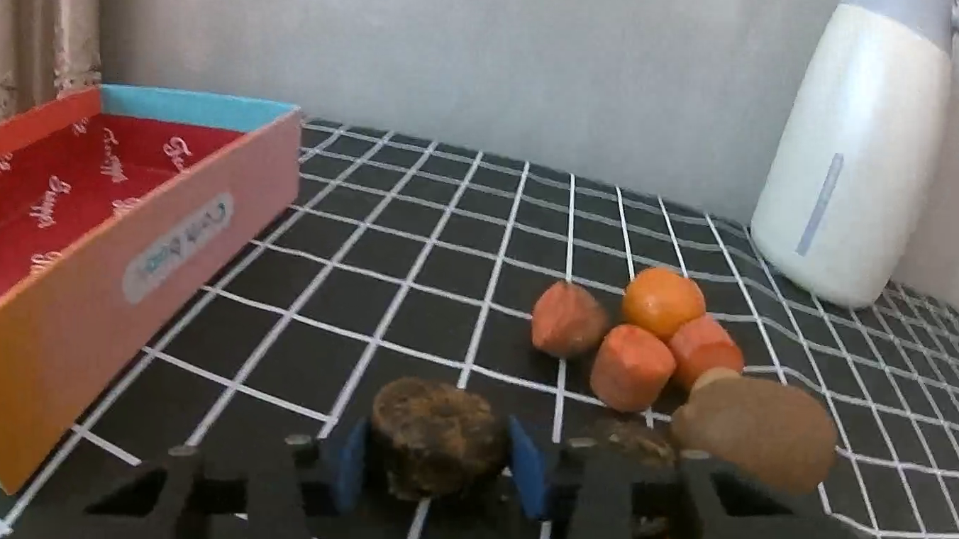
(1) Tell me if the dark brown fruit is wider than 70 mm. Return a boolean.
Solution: false
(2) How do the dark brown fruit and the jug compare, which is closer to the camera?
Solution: the dark brown fruit
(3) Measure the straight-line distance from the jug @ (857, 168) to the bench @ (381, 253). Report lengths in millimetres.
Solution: 307 mm
